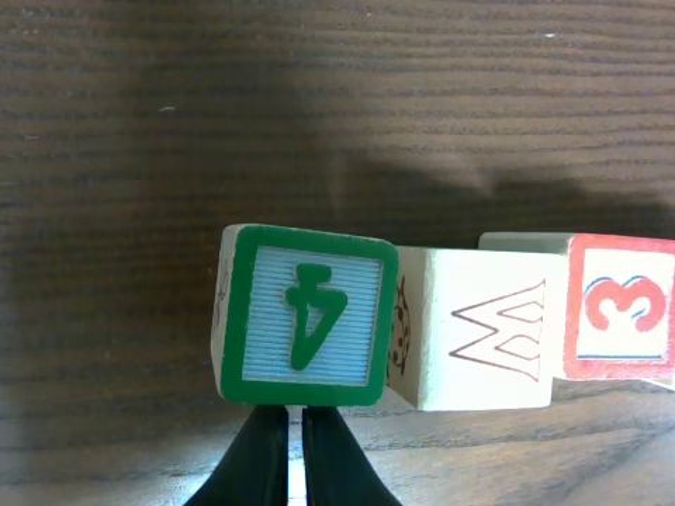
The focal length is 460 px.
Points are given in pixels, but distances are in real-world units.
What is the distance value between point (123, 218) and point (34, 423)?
48mm

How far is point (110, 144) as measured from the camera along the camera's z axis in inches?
3.72

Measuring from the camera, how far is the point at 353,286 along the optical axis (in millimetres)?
78

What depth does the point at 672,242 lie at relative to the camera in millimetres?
103

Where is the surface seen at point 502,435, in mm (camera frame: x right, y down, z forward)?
(45, 50, 130)

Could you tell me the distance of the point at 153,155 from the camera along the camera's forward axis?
97 mm

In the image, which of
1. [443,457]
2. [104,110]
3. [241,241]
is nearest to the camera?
[241,241]

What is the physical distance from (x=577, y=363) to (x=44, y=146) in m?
0.12

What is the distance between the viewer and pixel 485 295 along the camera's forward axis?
89 mm

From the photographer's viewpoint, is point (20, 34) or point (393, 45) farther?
point (393, 45)

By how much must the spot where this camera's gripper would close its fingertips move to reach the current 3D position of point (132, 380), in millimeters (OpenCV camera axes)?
(-36, -6, 3)

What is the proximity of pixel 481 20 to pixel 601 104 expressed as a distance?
4.3 centimetres

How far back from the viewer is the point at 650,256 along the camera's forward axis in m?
0.10

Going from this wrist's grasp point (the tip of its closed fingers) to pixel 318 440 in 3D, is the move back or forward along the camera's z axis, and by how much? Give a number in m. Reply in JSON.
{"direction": "back", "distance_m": 0.023}

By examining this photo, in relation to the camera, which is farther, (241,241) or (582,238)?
(582,238)

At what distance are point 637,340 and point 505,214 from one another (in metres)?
0.04

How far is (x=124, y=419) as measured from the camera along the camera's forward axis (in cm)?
9.8

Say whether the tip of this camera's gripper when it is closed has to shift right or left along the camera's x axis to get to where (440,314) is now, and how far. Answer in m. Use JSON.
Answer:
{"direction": "right", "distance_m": 0.029}

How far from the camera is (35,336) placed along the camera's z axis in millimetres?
91

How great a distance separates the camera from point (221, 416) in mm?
105

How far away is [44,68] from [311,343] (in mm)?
80

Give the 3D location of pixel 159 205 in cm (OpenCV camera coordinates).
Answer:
(-4.0, -1.0, 9.8)

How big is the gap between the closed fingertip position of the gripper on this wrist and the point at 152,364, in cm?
3.3

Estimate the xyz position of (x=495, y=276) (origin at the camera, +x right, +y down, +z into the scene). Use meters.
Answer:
(0.030, 0.004, 0.090)

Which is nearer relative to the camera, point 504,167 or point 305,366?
point 305,366

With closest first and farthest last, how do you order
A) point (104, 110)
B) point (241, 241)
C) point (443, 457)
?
point (241, 241) < point (104, 110) < point (443, 457)
